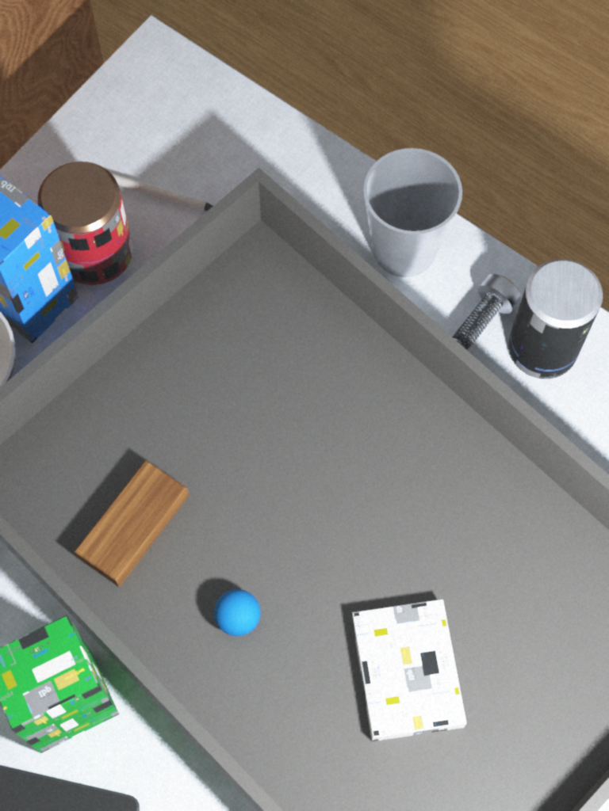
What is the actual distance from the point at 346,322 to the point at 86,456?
273mm

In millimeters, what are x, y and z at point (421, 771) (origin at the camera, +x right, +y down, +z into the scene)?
(98, 306, 1169)

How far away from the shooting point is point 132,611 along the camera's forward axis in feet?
4.001

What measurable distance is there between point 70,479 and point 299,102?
1056mm

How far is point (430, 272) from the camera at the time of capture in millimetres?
1346

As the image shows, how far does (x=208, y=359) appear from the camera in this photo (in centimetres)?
130.8

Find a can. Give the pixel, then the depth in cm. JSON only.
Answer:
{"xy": [554, 318], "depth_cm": 119.3}

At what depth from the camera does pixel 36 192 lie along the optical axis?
4.521ft

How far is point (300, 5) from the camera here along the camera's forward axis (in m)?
2.221

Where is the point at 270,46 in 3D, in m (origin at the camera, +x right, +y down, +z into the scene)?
(-0.054, -0.562, 2.192)

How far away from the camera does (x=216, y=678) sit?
1.198 m

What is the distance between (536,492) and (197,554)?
12.14 inches

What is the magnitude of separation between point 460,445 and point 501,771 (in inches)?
11.46

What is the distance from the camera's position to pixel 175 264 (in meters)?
1.287

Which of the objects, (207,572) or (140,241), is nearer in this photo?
(207,572)

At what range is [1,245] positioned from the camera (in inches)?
46.33

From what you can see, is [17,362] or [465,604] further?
[17,362]

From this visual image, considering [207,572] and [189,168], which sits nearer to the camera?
[207,572]

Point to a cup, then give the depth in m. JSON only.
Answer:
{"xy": [410, 205], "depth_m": 1.339}
